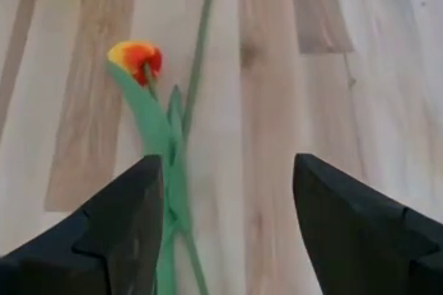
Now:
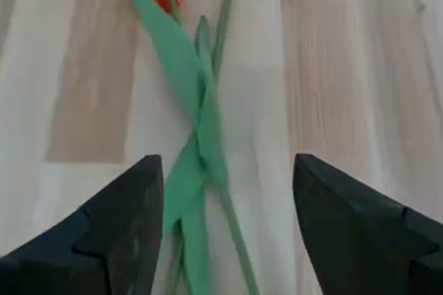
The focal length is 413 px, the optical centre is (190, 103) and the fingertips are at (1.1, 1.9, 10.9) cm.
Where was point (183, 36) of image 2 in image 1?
[158, 107]
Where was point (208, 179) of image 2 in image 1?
[177, 227]
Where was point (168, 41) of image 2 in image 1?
[145, 111]
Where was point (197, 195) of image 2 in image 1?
[168, 240]
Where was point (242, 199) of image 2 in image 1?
[203, 244]
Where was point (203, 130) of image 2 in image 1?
[172, 186]
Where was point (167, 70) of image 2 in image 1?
[144, 136]
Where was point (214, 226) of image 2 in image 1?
[181, 266]
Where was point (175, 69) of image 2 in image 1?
[150, 135]
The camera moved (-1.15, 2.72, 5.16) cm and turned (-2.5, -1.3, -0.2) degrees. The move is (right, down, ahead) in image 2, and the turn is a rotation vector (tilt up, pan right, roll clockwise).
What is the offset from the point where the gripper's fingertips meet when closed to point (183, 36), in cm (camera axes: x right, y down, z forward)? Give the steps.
In image 1: (158, 107)
Lens distortion: small
With the camera's turn undone = (158, 107) rotated by (2.5, 1.3, 0.2) degrees = (167, 89)
Parallax in y = 89 - 36 = 53 px
Pixels from centre = 89 - 103 = -14 px
Depth = (focal length * move down - pixels from centre * move ahead) / parallax = (413 * 2.72 - (-14) * 5.16) / 53 = (1123.36 - (-72.24)) / 53 = 1195.6 / 53 = 22.6 cm
Right of the camera = (x - centre x) * depth / focal length = (183 - 190) * 22.6 / 413 = -0.4 cm
Down from the camera = (y - centre y) * depth / focal length = (36 - 103) * 22.6 / 413 = -3.7 cm
Offset = (right, down, depth) - fingertips = (-0.4, -3.7, 22.6) - (1.1, 1.9, 10.9) = (-1.5, -5.6, 11.7) cm
Would the fingertips close on that exact spot? no
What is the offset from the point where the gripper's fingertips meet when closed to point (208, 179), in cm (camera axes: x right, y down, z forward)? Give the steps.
In image 1: (177, 227)
Lens distortion: small
With the camera's turn undone = (177, 227) rotated by (2.5, 1.3, 0.2) degrees = (186, 208)
Parallax in y = 208 - 179 = 29 px
Pixels from centre = 208 - 103 = 105 px
Depth = (focal length * move down - pixels from centre * move ahead) / parallax = (413 * 2.72 - 105 * 5.16) / 29 = (1123.36 - 541.8) / 29 = 581.56 / 29 = 20.1 cm
Right of the camera = (x - centre x) * depth / focal length = (208 - 190) * 20.1 / 413 = 0.9 cm
Down from the camera = (y - centre y) * depth / focal length = (179 - 103) * 20.1 / 413 = 3.7 cm
Offset = (right, down, depth) - fingertips = (0.9, 3.7, 20.1) - (1.1, 1.9, 10.9) = (-0.2, 1.8, 9.2) cm
Would the fingertips close on that exact spot? no
